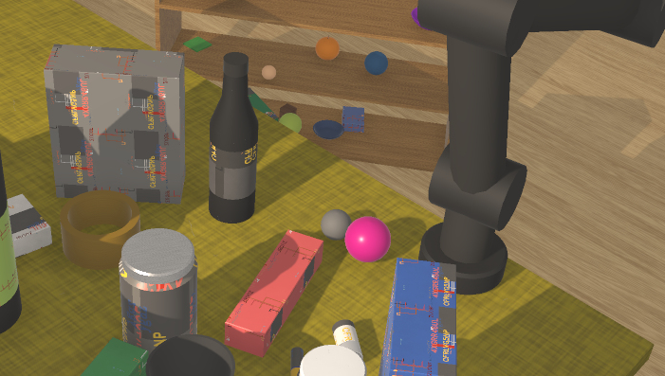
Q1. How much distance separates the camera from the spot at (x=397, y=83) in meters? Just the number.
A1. 2.93

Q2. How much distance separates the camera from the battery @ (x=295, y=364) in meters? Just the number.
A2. 1.16

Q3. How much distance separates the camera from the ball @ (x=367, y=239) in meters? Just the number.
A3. 1.29

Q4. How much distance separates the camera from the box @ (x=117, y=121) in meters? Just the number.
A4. 1.30

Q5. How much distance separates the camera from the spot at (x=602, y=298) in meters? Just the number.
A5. 2.62

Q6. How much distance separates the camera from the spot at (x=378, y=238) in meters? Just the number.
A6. 1.29

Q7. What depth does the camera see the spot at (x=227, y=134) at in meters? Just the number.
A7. 1.28

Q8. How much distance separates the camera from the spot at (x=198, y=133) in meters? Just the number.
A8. 1.51

